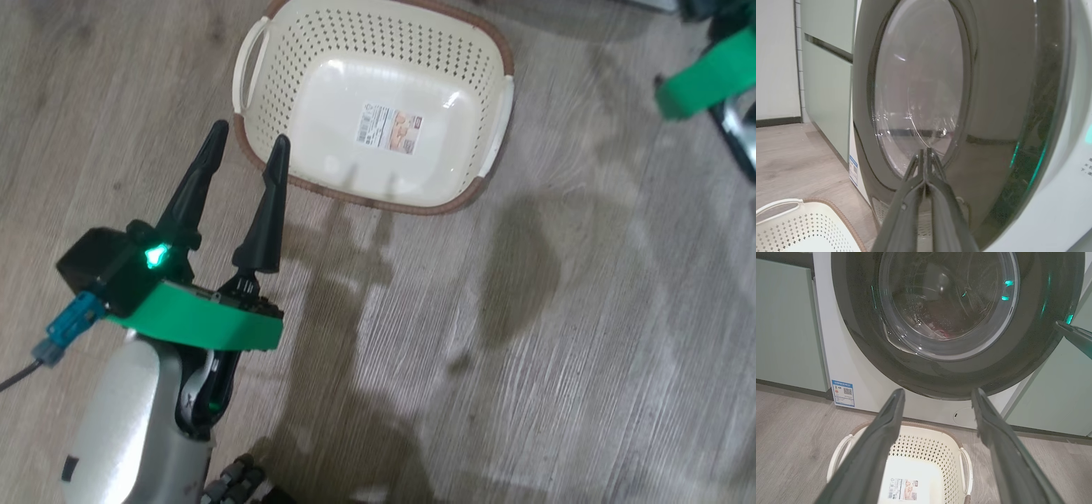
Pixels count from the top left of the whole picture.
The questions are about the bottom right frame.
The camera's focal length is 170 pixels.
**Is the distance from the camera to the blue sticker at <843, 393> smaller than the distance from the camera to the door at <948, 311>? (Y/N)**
N

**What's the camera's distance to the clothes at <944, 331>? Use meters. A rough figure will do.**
Its depth is about 0.48 meters.

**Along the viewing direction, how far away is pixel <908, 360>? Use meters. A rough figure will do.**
Roughly 0.48 meters.

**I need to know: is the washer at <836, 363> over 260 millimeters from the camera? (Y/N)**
Y

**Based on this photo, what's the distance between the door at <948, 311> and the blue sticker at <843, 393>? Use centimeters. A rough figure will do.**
approx 44 centimeters

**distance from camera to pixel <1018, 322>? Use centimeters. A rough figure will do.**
Roughly 38 centimeters from the viewpoint.

